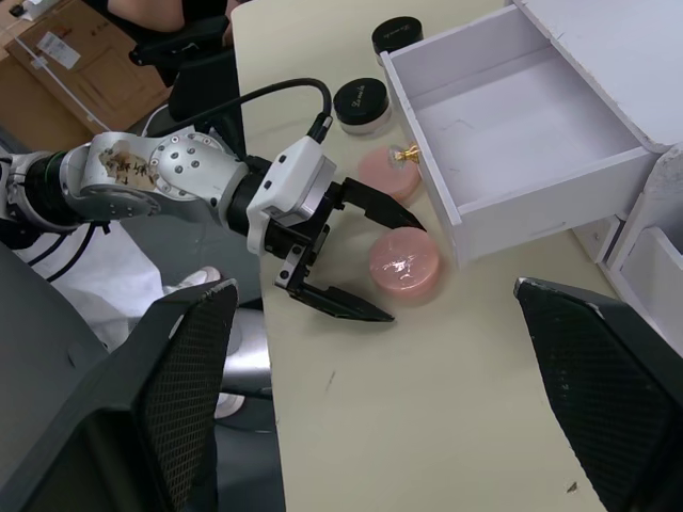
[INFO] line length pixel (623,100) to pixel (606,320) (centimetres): 17.7
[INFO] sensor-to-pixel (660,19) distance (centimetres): 21.8
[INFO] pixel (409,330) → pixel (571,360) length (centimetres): 22.0
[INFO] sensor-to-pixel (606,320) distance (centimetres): 7.1
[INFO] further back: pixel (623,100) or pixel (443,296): pixel (443,296)
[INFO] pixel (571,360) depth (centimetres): 8.0
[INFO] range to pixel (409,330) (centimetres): 29.7
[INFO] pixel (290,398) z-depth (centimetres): 29.5
